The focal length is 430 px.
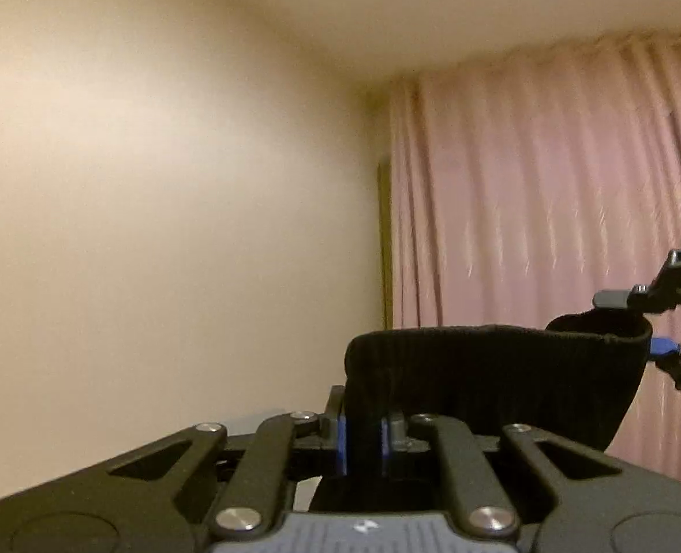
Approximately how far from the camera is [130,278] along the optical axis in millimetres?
978

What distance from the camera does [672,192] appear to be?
133.2cm

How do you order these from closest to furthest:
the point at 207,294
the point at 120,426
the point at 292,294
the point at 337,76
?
the point at 120,426
the point at 207,294
the point at 292,294
the point at 337,76

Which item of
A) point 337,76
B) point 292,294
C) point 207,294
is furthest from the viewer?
point 337,76

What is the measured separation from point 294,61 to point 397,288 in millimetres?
1069

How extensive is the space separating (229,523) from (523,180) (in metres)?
1.857

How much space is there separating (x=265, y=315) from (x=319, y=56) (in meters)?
1.163

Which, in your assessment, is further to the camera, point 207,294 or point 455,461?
point 207,294

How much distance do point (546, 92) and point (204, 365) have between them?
5.591 ft

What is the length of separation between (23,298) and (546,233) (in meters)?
1.781

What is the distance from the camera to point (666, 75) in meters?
1.308

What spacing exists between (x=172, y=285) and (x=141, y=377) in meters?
0.256

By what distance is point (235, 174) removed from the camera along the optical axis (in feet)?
4.278

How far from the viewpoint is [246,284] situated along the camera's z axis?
1296 millimetres

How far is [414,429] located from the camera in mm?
102

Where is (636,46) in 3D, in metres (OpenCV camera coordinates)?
(1.284, -1.047, 1.377)

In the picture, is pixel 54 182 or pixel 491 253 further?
pixel 491 253

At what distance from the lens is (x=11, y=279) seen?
0.722 m

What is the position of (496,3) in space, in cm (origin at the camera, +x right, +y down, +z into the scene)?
(59.8, -110.0, 139.0)

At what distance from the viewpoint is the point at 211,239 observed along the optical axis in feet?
3.960

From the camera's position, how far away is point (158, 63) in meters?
1.076

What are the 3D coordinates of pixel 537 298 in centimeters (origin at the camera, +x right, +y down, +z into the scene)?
(80.4, 8.5, 164.6)

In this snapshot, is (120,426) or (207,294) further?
(207,294)
